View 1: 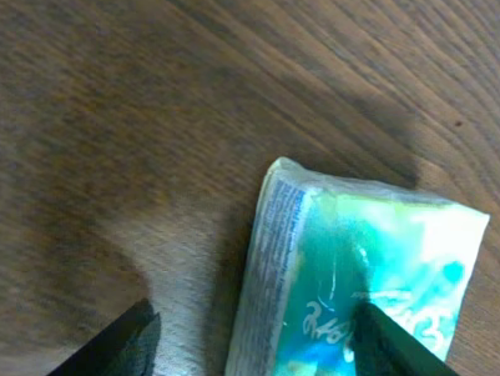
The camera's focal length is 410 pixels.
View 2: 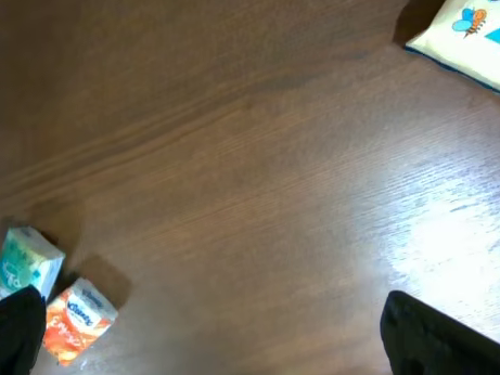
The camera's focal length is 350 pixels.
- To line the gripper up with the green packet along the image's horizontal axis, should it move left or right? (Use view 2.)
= left
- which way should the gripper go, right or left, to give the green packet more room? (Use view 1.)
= left
